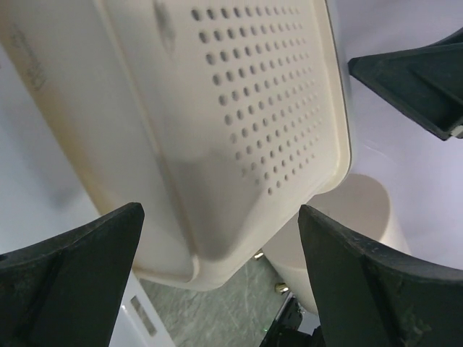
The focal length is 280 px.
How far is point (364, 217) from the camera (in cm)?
45.4
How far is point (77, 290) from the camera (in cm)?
8.0
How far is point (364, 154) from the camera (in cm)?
62.4
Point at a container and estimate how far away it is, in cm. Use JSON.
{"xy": [239, 123], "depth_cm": 15.7}
